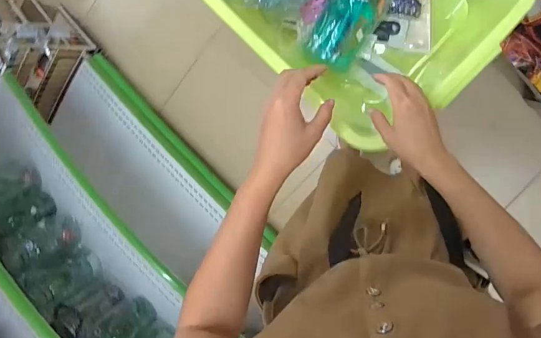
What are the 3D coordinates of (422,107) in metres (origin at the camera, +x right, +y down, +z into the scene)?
(0.184, -0.074, 0.434)

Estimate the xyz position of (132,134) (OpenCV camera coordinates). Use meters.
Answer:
(-0.499, -0.120, 1.316)

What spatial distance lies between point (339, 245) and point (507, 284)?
0.202 m

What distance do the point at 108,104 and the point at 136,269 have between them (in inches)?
25.92

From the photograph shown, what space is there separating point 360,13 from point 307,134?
340mm

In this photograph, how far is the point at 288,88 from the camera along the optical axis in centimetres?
42.0

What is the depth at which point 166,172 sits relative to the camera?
4.273ft

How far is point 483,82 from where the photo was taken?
117.8 cm

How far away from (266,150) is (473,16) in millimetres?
579

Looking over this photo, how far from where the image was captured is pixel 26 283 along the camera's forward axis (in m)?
0.830

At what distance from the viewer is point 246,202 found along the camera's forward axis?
406 mm

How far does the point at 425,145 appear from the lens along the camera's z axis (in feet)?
1.371

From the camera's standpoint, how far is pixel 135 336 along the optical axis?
939mm

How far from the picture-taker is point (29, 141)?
1.019m

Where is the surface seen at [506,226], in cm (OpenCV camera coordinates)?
(25.6, 6.7, 35.7)

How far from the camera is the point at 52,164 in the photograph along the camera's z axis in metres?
1.003
